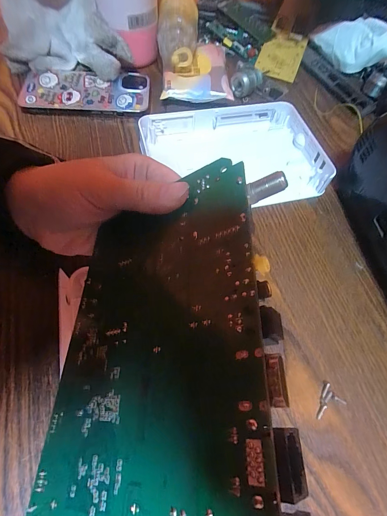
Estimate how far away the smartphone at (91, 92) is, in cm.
32.2
